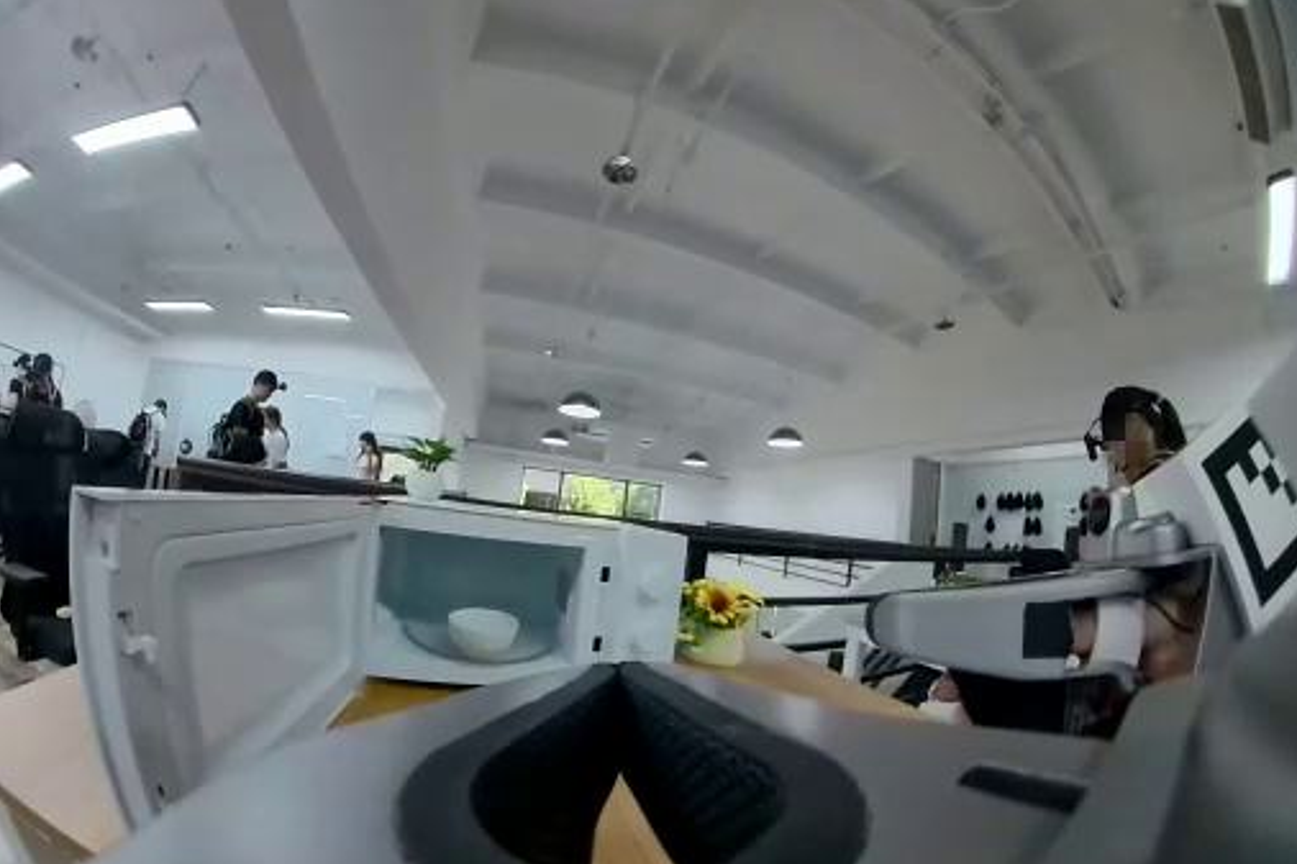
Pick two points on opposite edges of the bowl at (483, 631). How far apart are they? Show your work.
Real span ≈ 9.2 cm
Opposite edges: (449, 635), (516, 635)
Span in the image = 516 − 449 = 67 px
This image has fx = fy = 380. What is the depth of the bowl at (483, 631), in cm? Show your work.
Distance from the camera = focal length × real span / span in the image = 380 × 9.2 / 67 = 52.2 cm
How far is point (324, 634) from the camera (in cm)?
34.3
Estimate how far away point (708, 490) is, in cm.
621.8
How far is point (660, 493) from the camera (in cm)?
617.7
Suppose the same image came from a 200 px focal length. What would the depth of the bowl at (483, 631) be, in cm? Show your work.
Distance from the camera = focal length × real span / span in the image = 200 × 9.2 / 67 = 27.5 cm
